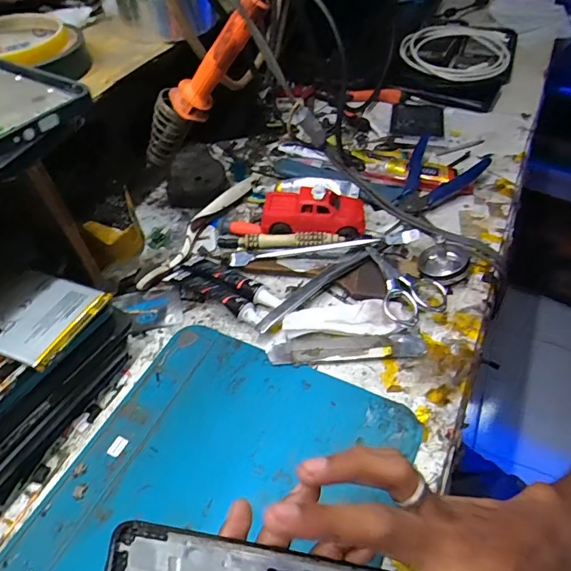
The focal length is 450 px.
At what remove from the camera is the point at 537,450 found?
1117mm

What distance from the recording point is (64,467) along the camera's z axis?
0.978ft

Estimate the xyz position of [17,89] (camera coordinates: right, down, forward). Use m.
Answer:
(-0.167, -0.122, 0.280)

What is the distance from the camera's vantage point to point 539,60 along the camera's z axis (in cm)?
59.6

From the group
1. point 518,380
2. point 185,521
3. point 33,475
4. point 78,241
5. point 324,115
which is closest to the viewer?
point 185,521

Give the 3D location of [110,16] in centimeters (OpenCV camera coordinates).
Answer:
(-16.0, -24.7, 41.1)

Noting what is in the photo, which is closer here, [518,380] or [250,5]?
[250,5]

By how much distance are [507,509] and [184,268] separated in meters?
0.294

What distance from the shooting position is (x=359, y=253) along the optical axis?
1.266 feet

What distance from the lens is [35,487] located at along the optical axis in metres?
0.290

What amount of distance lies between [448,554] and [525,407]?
1.174 metres

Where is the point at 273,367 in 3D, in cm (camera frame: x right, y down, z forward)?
(-0.9, 6.1, 33.4)

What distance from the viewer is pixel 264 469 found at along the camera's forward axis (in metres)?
0.288

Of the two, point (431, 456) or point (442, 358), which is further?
point (442, 358)

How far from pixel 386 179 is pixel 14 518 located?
0.418 meters

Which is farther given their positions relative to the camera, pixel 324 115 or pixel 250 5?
pixel 324 115

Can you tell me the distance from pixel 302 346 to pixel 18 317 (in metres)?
0.191

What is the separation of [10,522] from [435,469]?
26.5cm

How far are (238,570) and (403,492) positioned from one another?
0.078m

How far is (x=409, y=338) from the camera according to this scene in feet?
1.126

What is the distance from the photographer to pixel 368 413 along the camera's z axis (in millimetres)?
305

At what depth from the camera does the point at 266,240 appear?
0.401 metres

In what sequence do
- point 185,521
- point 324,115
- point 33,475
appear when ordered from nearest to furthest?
point 185,521 < point 33,475 < point 324,115
